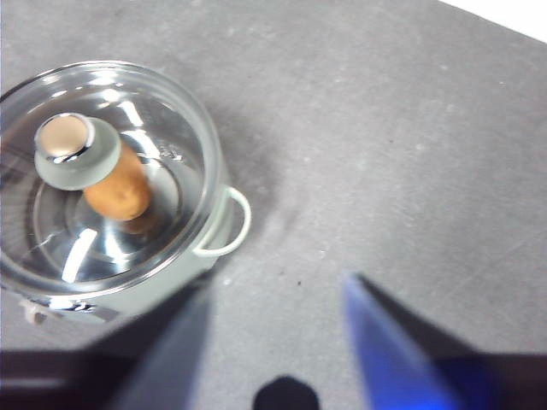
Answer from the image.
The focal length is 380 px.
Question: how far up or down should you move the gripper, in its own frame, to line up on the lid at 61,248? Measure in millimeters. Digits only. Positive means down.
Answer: 121

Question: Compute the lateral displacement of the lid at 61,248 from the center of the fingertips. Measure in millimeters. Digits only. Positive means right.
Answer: -232

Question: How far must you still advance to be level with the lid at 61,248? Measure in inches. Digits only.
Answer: 10.0

